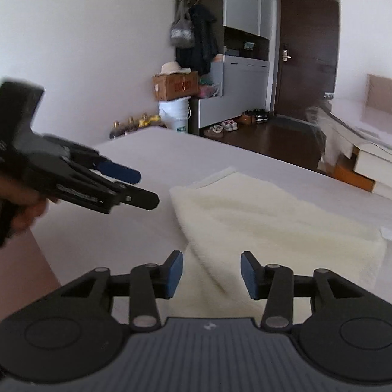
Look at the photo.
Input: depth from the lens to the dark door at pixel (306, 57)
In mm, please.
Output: 2516 millimeters
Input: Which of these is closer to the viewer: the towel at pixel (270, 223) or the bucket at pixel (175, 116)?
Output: the towel
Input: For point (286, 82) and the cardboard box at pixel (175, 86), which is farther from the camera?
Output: point (286, 82)
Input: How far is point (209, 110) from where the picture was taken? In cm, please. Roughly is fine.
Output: 228 centimeters
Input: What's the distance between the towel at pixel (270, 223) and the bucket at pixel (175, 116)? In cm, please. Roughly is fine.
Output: 199 centimeters
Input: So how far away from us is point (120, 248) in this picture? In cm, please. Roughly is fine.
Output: 23 centimeters
